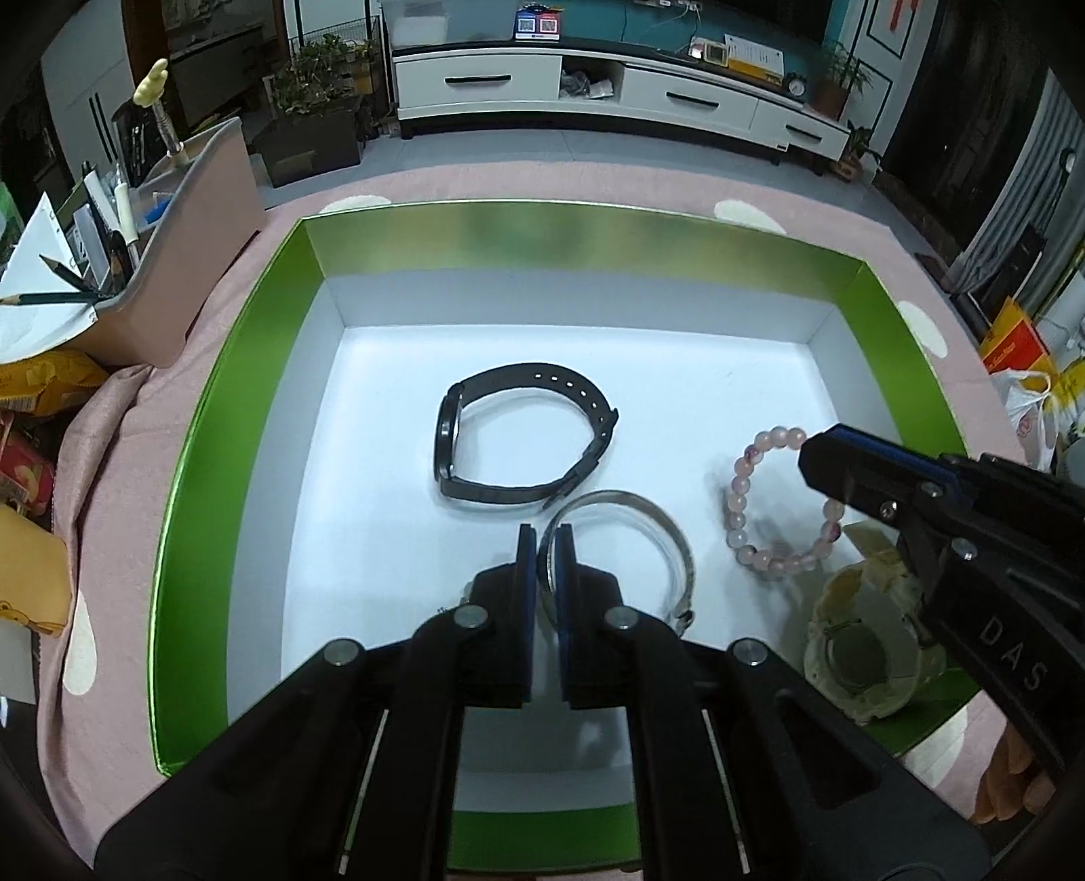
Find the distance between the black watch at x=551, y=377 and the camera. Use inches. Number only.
6.7
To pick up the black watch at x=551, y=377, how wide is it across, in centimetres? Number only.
6.6
